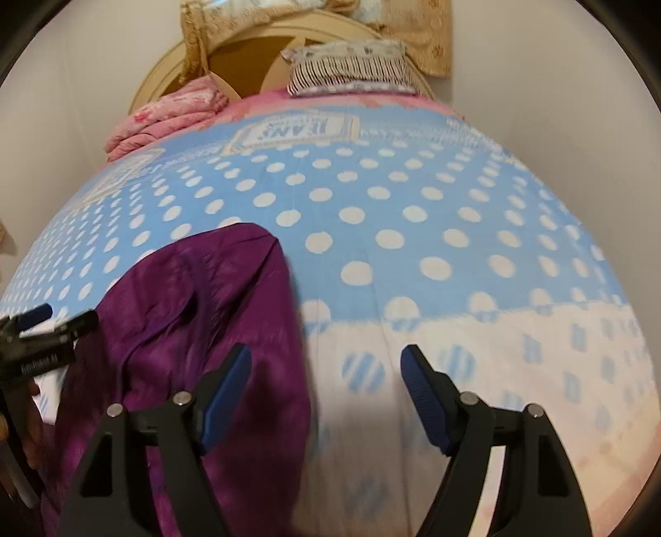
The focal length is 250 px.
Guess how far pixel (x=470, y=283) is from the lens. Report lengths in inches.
7.7 in

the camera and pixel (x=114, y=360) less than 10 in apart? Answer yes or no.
Yes

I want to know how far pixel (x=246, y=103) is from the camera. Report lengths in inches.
34.4 in

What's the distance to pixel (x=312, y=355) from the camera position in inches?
6.8 in

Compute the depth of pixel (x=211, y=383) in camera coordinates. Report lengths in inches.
3.1 in

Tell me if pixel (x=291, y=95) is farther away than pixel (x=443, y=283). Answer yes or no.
Yes

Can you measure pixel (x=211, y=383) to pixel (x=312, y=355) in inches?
4.0 in

